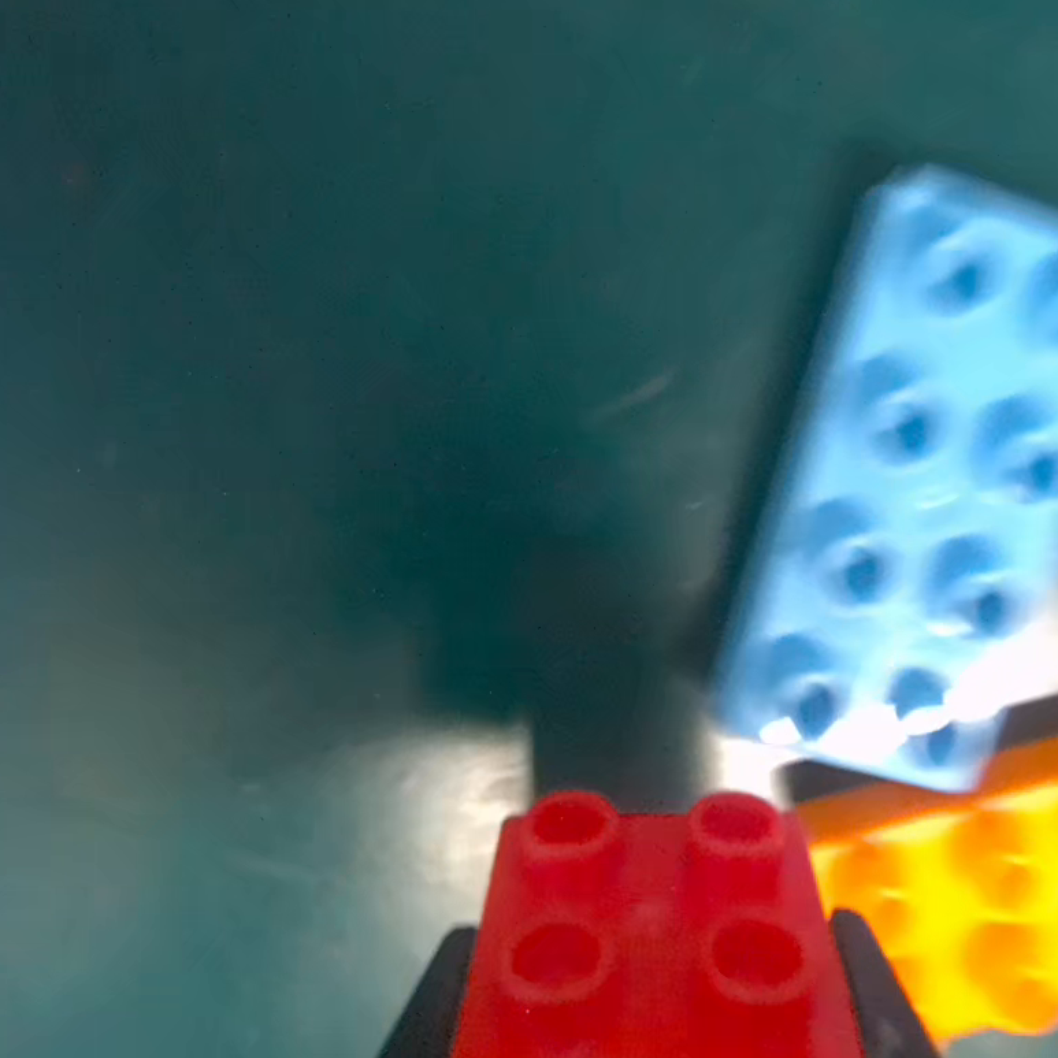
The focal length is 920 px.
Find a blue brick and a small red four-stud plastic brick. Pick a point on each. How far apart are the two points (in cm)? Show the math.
Blue brick: pixel (987, 334), depth ≈ 10.3 cm
Small red four-stud plastic brick: pixel (659, 1042), depth ≈ 7.0 cm
Difference in the image plane ≈ 6.4 cm
Depth difference = 10.3 − 7.0 = 3.3 cm
Straight-line distance = √(difference in the image plane² + depth difference²) = √(6.4² + 3.3²) = 7.2 cm
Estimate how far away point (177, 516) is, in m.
0.11
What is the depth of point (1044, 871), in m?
0.12
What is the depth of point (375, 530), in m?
0.11
